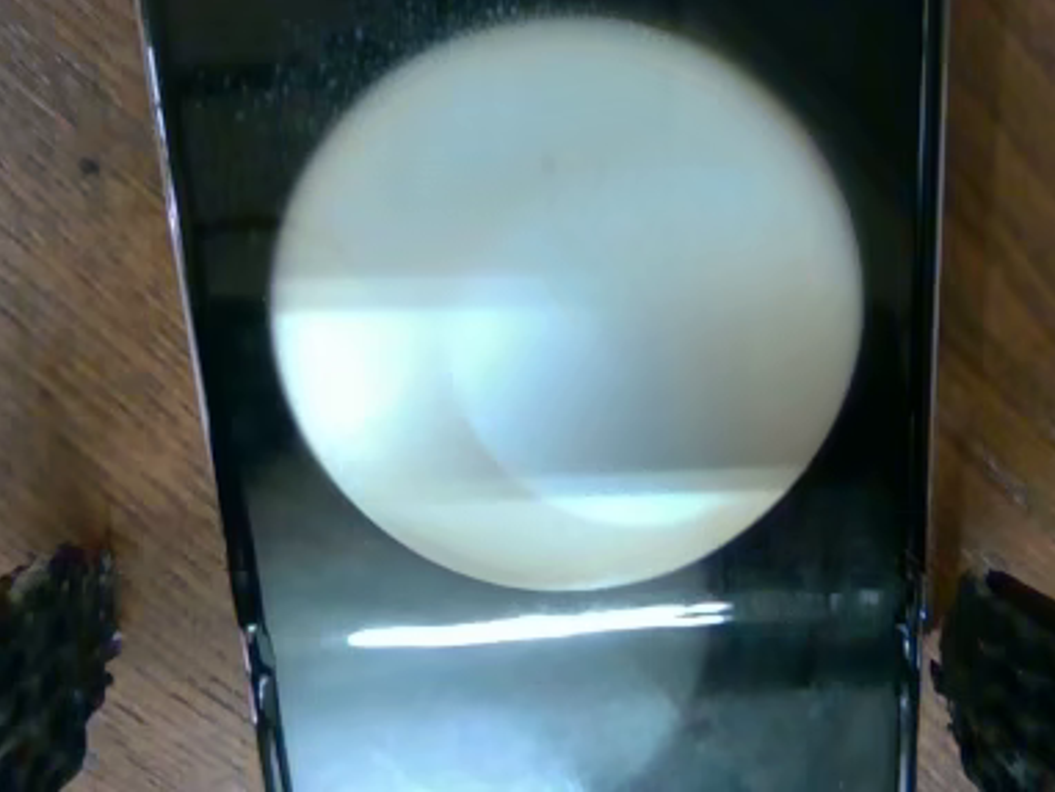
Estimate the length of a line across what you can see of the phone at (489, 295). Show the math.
Physical size ≈ 8.2 cm
Edges: (186, 295), (934, 295)
Size in pixels = 934 − 186 = 748 px
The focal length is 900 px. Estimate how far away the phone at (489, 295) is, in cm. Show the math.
Depth = focal length × physical size / size in pixels = 900 × 8.2 / 748 = 9.9 cm
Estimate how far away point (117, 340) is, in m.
0.10
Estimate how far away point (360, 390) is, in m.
0.10
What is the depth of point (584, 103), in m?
0.09
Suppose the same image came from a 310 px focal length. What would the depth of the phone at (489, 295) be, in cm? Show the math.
Depth = focal length × physical size / size in pixels = 310 × 8.2 / 748 = 3.4 cm
